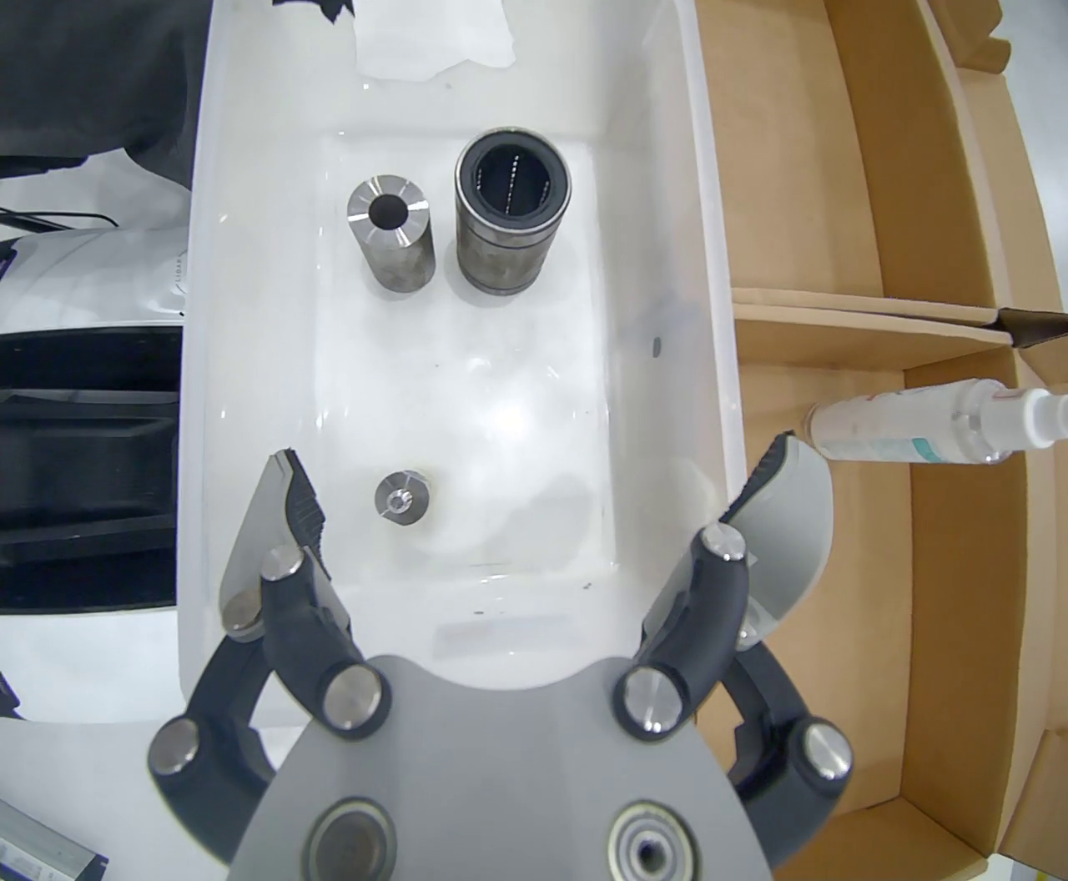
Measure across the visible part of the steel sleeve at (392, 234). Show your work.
Real span ≈ 3.7 cm
Endpoints: (361, 250), (430, 216)
Apparent span = √((430 − 361)² + (250 − 216)²) = 77 px
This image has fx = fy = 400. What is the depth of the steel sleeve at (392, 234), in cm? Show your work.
Distance = focal length × real span / apparent span = 400 × 3.7 / 77 = 19.2 cm
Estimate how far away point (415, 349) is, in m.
0.23
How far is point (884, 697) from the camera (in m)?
0.25
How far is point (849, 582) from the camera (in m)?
0.26
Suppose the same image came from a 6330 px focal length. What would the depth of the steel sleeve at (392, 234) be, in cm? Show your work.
Distance = focal length × real span / apparent span = 6330 × 3.7 / 77 = 304.2 cm
